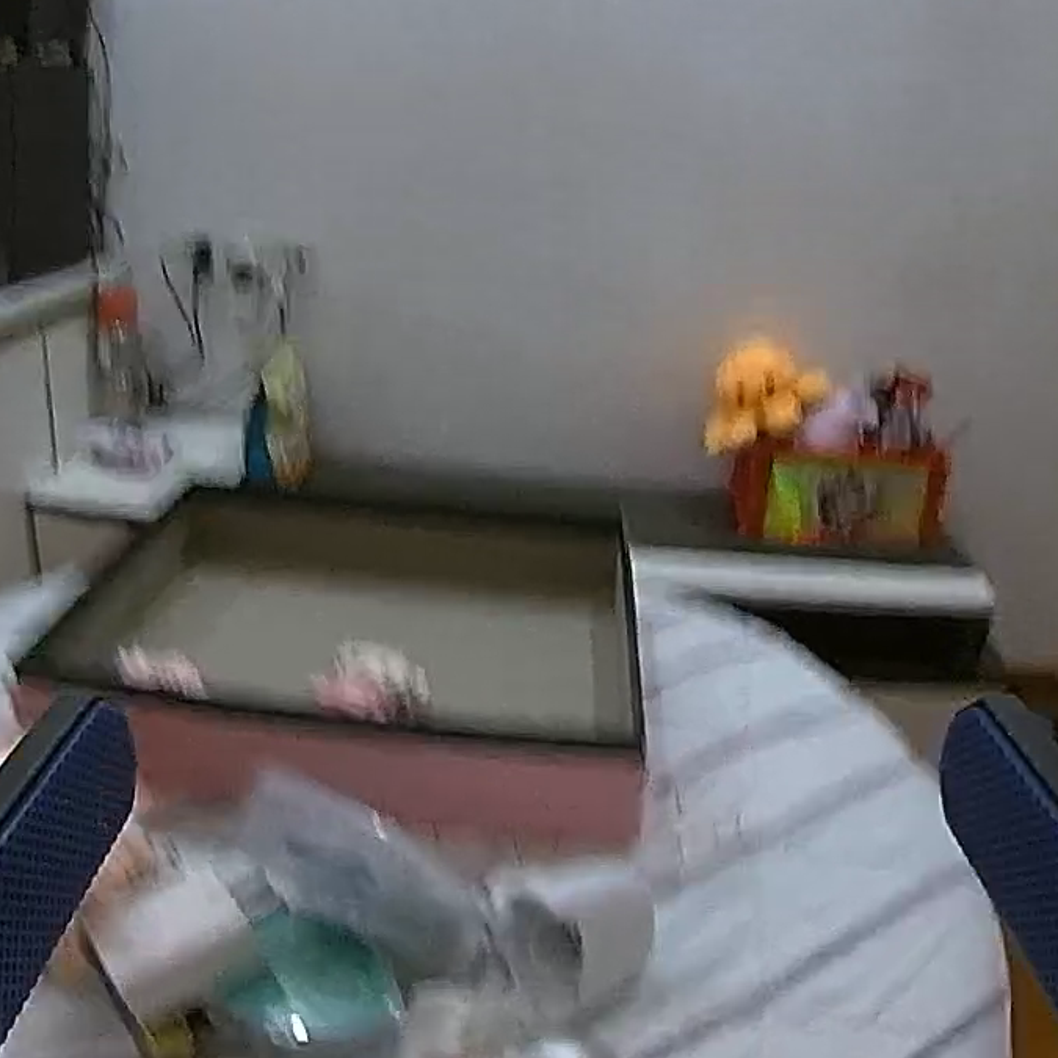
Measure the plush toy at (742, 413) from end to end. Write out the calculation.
Physical size ≈ 19.0 cm
Edges: (708, 451), (792, 358)
Apparent size = √((792 − 708)² + (451 − 358)²) = 125 px
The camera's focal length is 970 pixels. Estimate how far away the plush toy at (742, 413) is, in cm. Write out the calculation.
Distance from the camera = focal length × physical size ÷ apparent size = 970 × 19.0 ÷ 125 = 147.4 cm
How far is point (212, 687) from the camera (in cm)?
45.6
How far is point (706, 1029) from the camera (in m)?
0.28
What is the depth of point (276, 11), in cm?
146.1
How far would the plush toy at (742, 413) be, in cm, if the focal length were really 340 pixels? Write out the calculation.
Distance from the camera = focal length × physical size ÷ apparent size = 340 × 19.0 ÷ 125 = 51.7 cm
